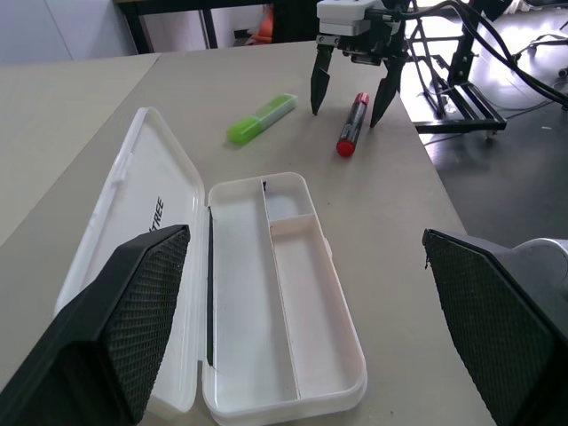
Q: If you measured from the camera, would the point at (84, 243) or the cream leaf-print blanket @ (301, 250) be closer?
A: no cream leaf-print blanket in view
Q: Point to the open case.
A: (266, 285)
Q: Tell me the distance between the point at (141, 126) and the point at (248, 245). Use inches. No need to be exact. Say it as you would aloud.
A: four inches
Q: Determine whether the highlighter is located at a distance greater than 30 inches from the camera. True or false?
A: false
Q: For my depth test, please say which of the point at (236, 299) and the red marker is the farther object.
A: the red marker
